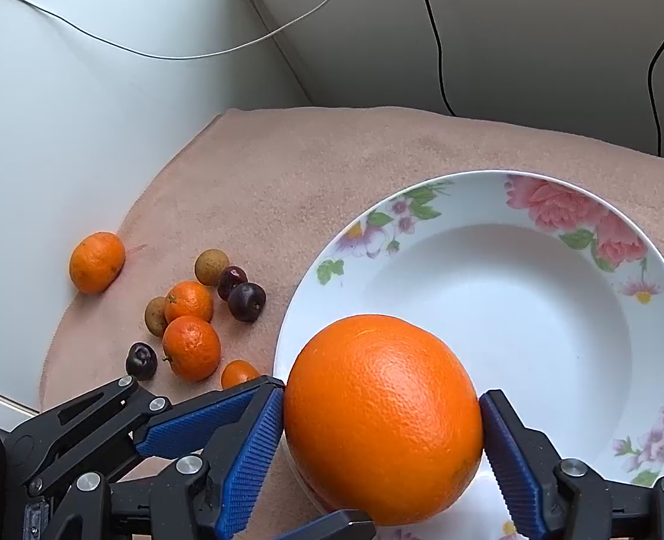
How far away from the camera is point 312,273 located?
0.598 ft

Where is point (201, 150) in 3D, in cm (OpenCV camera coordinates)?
(-16.4, -14.9, 41.8)

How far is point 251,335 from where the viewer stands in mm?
223

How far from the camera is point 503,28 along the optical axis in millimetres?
267

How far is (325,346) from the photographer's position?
4.23 inches

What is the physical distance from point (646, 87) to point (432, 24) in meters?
0.225

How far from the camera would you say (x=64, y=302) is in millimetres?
364

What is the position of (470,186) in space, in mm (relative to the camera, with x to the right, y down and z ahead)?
(68, -43, 171)

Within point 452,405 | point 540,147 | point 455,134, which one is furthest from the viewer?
point 455,134

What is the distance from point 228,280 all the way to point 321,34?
0.377 meters

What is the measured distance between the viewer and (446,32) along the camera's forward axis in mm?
311

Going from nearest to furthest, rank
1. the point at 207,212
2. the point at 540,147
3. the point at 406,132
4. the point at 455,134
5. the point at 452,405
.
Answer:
the point at 452,405 → the point at 540,147 → the point at 455,134 → the point at 406,132 → the point at 207,212

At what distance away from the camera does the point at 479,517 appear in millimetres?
101

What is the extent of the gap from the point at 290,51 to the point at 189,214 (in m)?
0.321

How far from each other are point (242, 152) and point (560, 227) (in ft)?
1.032

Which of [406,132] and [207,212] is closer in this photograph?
[406,132]

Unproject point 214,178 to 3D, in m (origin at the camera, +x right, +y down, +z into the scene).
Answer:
(-0.124, -0.097, 0.363)

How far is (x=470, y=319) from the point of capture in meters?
0.162

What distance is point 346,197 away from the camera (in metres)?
0.251

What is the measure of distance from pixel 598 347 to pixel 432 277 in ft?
0.289

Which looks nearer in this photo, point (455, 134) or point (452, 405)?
point (452, 405)

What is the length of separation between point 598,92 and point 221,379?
0.398 m

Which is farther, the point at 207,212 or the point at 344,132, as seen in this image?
the point at 207,212
